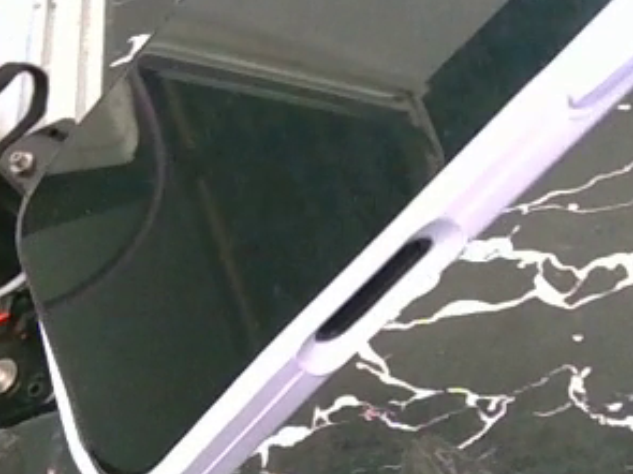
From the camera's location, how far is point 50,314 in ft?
0.498

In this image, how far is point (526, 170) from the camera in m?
0.112

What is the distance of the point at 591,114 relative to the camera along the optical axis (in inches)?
4.37

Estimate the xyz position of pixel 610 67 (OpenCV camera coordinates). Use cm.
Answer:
(3.2, -1.8, 10.6)

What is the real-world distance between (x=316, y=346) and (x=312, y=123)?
0.100 ft

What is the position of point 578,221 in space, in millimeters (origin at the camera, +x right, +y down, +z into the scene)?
(104, -5, 380)

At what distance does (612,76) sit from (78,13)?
57.4 cm

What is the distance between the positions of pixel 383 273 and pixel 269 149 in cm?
2.8

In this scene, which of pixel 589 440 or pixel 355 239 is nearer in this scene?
pixel 355 239

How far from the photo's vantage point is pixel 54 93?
0.590 metres

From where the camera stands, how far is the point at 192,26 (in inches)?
6.04

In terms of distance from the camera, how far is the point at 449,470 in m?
0.119

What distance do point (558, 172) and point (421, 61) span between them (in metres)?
0.293

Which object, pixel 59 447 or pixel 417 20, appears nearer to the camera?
pixel 417 20

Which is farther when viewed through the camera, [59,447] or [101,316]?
[59,447]

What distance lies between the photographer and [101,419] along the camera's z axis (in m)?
0.135

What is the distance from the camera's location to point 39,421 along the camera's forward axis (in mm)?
431

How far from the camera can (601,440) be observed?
32.2 centimetres

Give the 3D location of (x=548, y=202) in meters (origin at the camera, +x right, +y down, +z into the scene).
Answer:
(0.094, -0.013, 0.392)

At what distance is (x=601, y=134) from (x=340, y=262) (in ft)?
1.024

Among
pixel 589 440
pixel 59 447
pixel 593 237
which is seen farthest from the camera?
pixel 59 447

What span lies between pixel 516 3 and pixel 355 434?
0.880ft

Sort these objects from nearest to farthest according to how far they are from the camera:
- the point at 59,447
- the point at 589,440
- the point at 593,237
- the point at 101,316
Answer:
the point at 101,316, the point at 589,440, the point at 593,237, the point at 59,447
